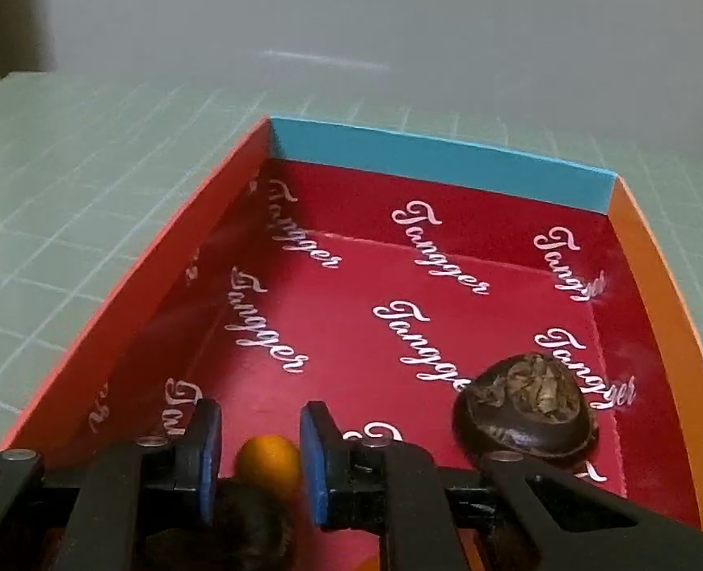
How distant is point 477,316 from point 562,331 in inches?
1.53

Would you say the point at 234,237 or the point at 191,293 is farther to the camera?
the point at 234,237

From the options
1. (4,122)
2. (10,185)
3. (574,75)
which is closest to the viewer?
(10,185)

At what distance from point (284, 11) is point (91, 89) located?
0.180m

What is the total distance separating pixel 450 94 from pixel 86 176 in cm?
31.0

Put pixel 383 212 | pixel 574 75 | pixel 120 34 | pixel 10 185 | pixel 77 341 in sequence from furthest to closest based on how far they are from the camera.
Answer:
1. pixel 120 34
2. pixel 574 75
3. pixel 10 185
4. pixel 383 212
5. pixel 77 341

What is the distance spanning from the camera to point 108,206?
30.1 cm

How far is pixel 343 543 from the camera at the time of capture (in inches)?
6.35

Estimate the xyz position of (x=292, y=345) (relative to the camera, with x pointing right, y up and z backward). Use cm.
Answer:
(-2.2, -2.2, -22.6)

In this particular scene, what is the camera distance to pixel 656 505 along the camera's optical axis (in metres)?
0.158

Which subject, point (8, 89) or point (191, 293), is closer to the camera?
point (191, 293)

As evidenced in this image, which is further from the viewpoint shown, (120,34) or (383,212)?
(120,34)

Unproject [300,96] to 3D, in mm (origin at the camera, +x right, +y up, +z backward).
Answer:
(-38, 150, -465)

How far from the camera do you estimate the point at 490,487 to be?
0.091 metres

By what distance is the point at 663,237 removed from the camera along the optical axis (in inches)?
13.01

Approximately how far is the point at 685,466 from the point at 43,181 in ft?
1.131

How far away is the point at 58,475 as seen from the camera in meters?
0.086

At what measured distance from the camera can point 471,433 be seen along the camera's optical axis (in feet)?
0.594

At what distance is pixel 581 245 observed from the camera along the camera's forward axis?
0.888 feet

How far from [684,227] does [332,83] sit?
31.8 cm

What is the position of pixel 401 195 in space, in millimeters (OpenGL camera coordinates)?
(23, 41, -275)

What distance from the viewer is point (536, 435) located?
0.170 metres

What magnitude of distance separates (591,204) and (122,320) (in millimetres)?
204
